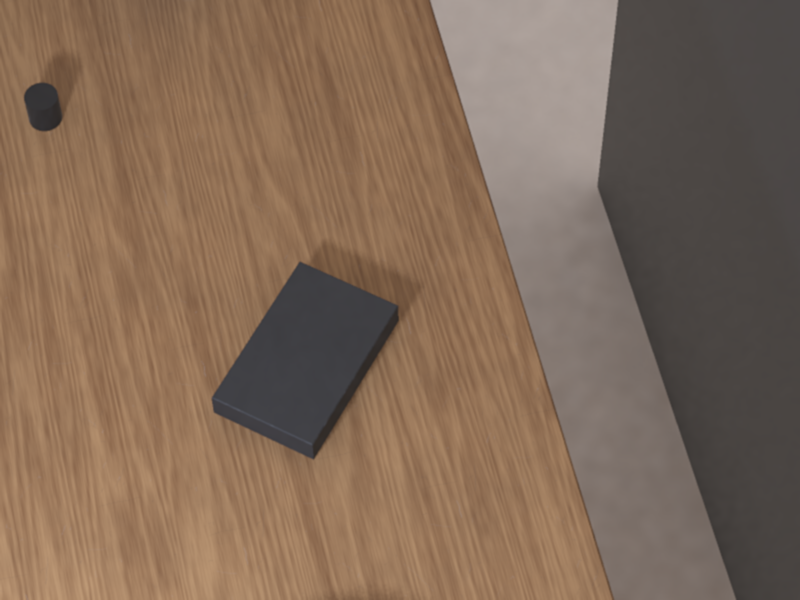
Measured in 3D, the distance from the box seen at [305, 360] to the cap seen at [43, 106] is 1.1 ft.
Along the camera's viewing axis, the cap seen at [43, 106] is 6.6 ft out.
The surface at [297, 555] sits 6.0 ft from the camera.
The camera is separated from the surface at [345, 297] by 6.3 ft.
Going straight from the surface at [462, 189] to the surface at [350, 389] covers 0.7 ft.
